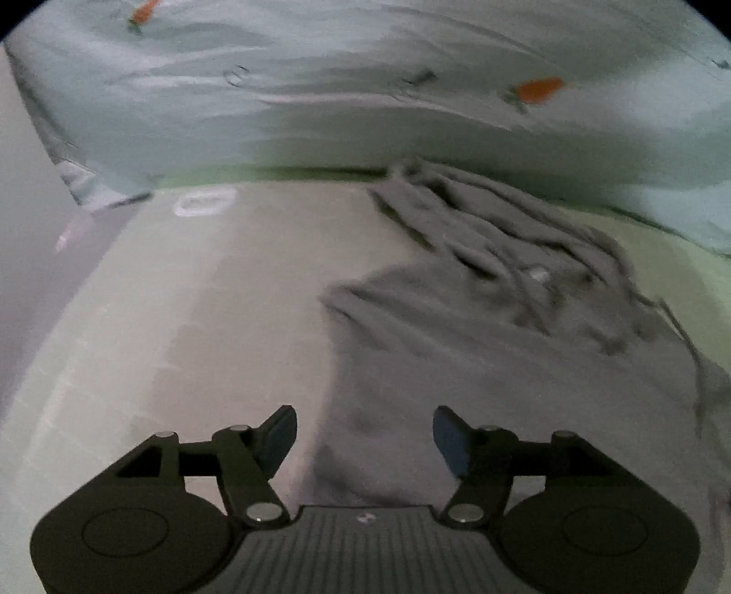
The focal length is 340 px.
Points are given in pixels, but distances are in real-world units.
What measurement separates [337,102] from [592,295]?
324 millimetres

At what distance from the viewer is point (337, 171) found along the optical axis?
41.1cm

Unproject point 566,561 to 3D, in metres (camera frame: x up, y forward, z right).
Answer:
(-0.039, 0.041, 0.034)

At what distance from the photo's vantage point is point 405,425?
193mm

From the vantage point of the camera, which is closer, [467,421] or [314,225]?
[467,421]

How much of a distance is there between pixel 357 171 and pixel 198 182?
244 mm

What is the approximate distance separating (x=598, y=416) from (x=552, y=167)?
0.994ft

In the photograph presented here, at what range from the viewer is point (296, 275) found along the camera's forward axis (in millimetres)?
304

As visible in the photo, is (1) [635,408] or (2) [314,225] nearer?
(1) [635,408]

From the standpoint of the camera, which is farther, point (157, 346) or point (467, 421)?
point (157, 346)

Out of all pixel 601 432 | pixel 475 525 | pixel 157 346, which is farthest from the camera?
pixel 157 346

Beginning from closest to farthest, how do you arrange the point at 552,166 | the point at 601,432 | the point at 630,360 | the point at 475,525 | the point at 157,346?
the point at 475,525 → the point at 601,432 → the point at 630,360 → the point at 157,346 → the point at 552,166

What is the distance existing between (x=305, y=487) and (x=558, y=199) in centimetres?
43.7

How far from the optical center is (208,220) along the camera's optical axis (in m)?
0.377

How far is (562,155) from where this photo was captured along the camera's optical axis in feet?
1.026

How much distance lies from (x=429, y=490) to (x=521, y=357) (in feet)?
0.382

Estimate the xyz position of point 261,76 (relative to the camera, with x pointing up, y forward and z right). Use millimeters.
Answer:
(288, 295, -117)

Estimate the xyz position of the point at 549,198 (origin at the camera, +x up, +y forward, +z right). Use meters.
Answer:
(0.174, 0.378, 0.243)

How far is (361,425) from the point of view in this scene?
0.627 feet

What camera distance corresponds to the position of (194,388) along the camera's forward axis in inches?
9.37

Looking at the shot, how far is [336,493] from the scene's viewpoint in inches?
6.50

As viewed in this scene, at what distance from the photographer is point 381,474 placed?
165mm
